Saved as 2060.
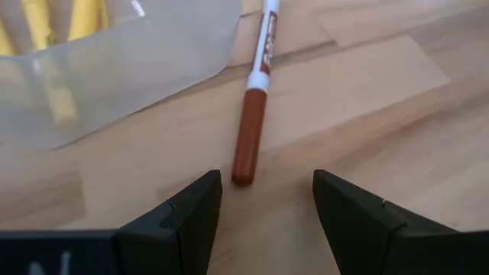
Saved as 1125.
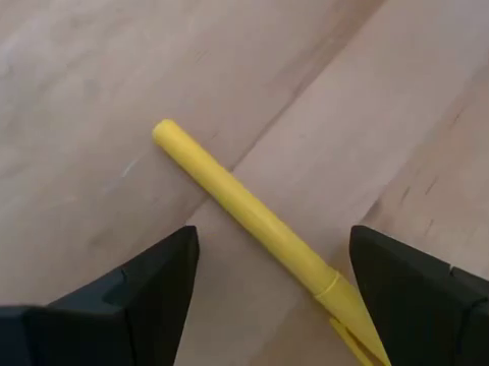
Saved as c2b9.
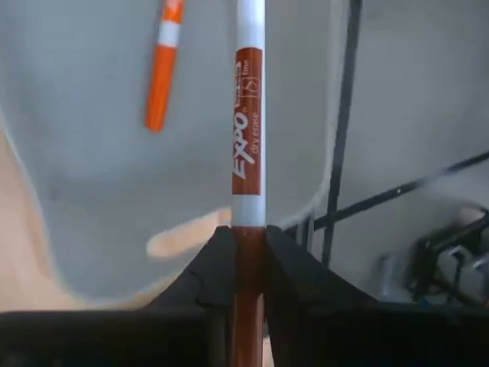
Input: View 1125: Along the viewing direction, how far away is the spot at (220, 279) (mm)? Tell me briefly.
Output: Somewhere near 108 mm.
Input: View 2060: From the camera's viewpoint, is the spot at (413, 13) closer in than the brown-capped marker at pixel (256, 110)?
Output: No.
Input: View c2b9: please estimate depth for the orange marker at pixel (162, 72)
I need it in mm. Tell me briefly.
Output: Estimated at 186 mm.
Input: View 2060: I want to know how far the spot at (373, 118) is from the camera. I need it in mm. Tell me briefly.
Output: The camera is 131 mm from the spot at (373, 118).
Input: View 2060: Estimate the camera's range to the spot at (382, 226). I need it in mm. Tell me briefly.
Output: Depth: 61 mm.
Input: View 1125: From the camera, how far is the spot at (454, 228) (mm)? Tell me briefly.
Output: The depth is 119 mm.
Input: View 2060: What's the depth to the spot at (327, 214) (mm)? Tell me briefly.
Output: About 91 mm.
